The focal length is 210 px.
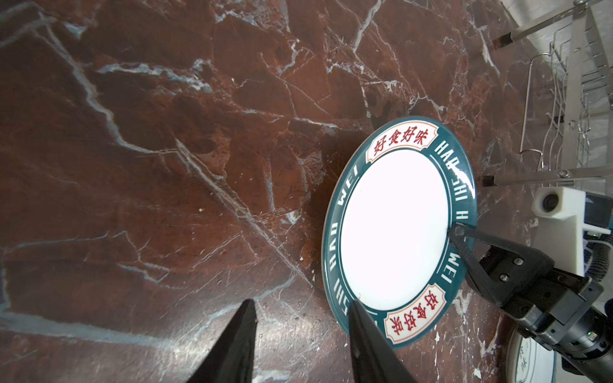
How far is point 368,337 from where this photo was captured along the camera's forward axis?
0.07 metres

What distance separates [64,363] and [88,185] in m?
0.08

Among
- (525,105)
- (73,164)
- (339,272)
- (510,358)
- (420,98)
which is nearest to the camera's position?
(73,164)

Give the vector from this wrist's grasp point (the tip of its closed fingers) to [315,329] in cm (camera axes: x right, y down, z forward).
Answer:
(0.9, 5.8, 8.6)

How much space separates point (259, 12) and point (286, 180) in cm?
11.6

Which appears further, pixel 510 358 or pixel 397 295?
pixel 510 358

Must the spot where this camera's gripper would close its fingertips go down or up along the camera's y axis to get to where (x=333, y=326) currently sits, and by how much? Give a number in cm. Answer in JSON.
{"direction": "down", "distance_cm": 6.1}

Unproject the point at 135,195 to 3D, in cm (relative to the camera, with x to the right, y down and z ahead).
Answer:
(-9.6, 0.3, 12.1)

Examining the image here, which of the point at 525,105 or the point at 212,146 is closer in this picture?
the point at 212,146

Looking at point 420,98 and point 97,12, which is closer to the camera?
point 97,12

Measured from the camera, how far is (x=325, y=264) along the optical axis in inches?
5.86

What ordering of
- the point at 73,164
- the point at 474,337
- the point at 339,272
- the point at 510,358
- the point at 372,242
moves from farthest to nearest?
the point at 510,358 → the point at 474,337 → the point at 372,242 → the point at 339,272 → the point at 73,164

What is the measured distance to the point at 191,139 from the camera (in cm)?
13.5

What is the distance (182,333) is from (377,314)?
0.16 meters

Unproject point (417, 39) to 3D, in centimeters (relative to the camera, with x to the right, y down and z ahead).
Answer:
(12.9, -16.3, 24.8)

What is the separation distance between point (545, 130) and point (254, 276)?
0.67m

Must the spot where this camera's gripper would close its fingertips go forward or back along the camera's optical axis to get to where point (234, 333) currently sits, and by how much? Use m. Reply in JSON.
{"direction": "back", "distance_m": 0.021}

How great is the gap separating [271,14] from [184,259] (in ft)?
0.57

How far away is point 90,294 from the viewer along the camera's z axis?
0.11 meters

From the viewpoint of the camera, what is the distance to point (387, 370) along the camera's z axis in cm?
5.9

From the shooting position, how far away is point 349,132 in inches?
7.81

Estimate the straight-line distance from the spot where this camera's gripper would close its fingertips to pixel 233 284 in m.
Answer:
0.07

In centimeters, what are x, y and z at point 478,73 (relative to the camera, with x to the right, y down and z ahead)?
(25.7, -16.2, 31.9)

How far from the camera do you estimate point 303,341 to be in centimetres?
17.4

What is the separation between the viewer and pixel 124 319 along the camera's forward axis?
0.388ft

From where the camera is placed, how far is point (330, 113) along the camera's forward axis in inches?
7.40

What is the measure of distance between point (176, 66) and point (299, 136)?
91mm
